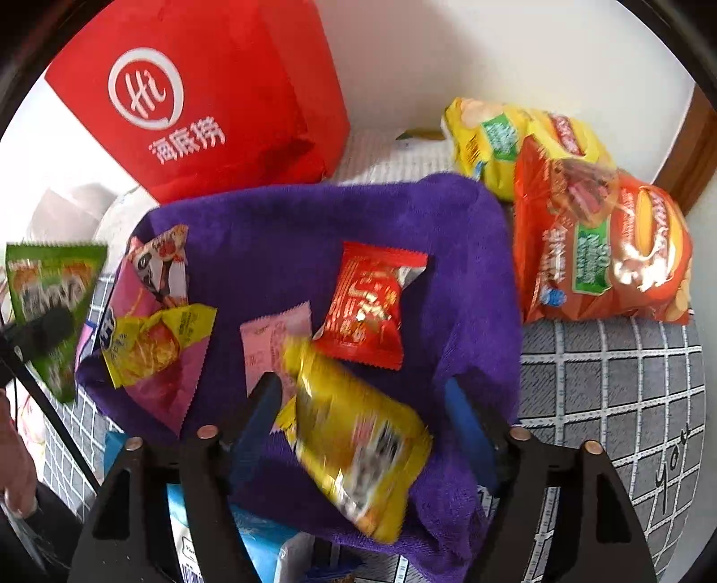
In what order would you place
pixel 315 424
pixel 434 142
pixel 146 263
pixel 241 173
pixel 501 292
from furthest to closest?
1. pixel 434 142
2. pixel 241 173
3. pixel 146 263
4. pixel 501 292
5. pixel 315 424

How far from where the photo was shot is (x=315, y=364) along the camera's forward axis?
0.370ft

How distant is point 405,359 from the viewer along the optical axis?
0.508 feet

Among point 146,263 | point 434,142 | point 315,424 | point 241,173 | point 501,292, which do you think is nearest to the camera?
point 315,424

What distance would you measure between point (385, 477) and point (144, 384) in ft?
0.540

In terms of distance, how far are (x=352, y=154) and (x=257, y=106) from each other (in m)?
0.122

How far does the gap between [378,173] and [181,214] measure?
0.193 metres

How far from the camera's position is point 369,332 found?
5.97 inches

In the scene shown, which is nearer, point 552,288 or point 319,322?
point 552,288

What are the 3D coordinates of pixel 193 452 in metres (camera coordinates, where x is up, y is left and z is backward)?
(-0.043, 0.050, -0.061)

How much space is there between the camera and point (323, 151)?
0.648 feet

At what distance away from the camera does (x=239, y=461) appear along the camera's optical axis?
67 mm

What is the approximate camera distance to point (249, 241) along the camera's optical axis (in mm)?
207

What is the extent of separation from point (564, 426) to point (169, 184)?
396 millimetres

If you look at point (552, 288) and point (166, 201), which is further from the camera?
point (166, 201)

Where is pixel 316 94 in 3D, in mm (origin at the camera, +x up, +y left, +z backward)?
(163, 37, -166)

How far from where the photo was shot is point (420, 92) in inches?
8.61

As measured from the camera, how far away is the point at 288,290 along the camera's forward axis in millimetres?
186

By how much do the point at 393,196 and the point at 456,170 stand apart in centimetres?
7.7

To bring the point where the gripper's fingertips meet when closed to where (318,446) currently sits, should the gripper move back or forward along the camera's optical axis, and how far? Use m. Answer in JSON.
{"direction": "back", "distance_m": 0.027}

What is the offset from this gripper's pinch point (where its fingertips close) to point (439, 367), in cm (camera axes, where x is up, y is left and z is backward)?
(0.3, -4.0, -1.4)

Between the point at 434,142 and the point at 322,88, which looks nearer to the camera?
the point at 322,88

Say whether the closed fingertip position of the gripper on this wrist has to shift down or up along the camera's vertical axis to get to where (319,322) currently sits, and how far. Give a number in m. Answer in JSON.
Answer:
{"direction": "up", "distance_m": 0.026}

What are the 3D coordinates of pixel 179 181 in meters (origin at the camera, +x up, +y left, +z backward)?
(0.125, 0.187, -0.213)

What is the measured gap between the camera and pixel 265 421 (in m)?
0.091

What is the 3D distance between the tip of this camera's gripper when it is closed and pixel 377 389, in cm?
2.6

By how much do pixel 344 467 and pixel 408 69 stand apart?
0.319m
